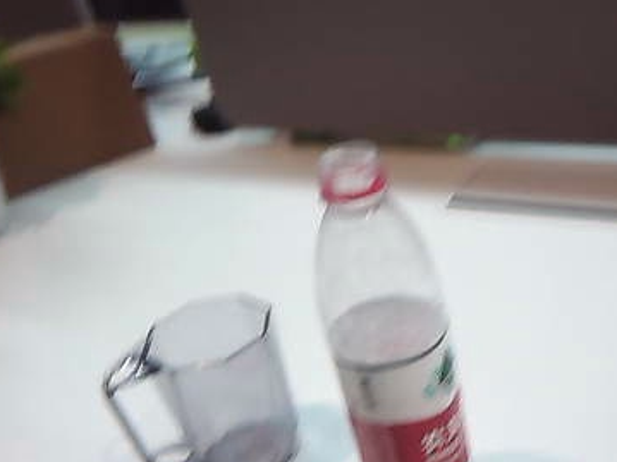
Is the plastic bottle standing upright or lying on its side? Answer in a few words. Standing upright
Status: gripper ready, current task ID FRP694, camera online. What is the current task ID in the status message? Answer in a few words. FRP694
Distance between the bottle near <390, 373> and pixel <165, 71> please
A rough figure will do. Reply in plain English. About 131 cm, straight-line.
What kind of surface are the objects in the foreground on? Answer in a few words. A white tabletop
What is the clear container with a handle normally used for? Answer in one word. Drinking
